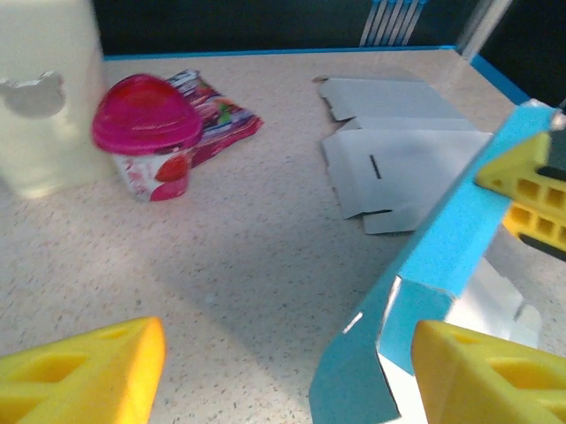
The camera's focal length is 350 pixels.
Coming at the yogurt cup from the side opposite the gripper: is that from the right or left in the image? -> Left.
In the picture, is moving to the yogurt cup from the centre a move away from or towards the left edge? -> Towards.
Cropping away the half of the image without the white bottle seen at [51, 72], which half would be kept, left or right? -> Left.
